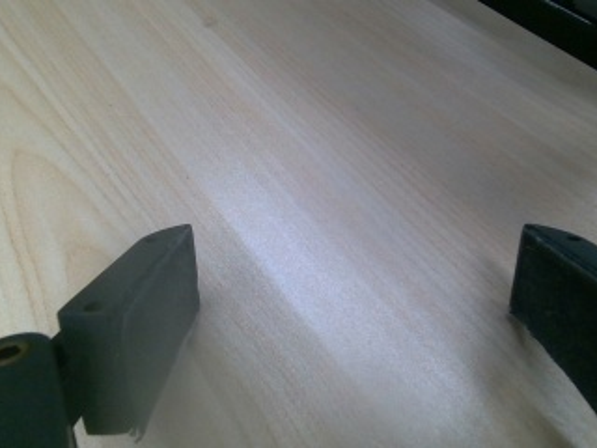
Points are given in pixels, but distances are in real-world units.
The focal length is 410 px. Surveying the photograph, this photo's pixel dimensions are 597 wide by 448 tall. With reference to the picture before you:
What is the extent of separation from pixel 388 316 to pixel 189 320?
0.047 meters

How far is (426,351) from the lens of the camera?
0.312 ft

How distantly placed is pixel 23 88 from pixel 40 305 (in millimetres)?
84

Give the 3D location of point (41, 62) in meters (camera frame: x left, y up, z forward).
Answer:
(0.094, 0.059, 0.153)

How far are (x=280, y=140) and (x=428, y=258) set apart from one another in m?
0.058

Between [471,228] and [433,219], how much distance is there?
0.41 inches

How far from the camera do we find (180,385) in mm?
95

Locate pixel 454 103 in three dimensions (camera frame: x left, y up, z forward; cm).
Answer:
(-5.2, 4.0, 13.2)

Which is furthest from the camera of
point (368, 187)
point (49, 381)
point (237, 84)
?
point (237, 84)

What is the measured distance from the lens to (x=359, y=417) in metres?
0.089

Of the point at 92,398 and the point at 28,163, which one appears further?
the point at 28,163

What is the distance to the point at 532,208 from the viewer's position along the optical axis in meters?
0.112

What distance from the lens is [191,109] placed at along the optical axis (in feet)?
0.450

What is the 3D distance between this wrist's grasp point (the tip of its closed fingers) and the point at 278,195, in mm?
26

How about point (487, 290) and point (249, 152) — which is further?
point (249, 152)

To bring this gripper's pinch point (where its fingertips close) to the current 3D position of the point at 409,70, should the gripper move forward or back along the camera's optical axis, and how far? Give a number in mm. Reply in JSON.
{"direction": "forward", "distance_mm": 29}

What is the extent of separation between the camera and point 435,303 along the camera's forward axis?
0.100 metres

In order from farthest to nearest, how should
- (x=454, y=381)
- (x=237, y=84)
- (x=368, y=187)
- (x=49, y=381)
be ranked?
(x=237, y=84) → (x=368, y=187) → (x=454, y=381) → (x=49, y=381)

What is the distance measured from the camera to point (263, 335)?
0.327 feet

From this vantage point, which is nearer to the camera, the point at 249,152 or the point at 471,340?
the point at 471,340

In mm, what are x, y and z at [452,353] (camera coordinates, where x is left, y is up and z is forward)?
(-37, -31, 94)

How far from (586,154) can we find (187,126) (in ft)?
0.413

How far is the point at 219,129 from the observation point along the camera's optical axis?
13.2cm

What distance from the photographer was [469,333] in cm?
9.6

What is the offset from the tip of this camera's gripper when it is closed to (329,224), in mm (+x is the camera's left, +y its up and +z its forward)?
(6, 6, 1)

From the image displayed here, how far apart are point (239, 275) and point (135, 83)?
3.31 inches

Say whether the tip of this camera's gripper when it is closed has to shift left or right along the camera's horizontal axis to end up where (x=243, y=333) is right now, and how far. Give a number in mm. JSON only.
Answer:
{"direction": "left", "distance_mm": 28}
